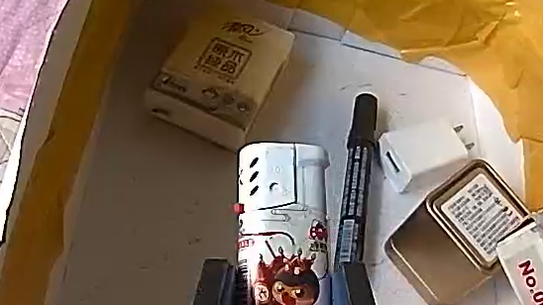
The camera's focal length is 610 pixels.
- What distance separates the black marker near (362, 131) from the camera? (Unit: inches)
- Around 13.0 in
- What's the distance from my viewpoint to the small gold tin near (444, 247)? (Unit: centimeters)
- Around 26.5 cm
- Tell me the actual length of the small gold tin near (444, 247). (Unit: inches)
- Around 2.6 in
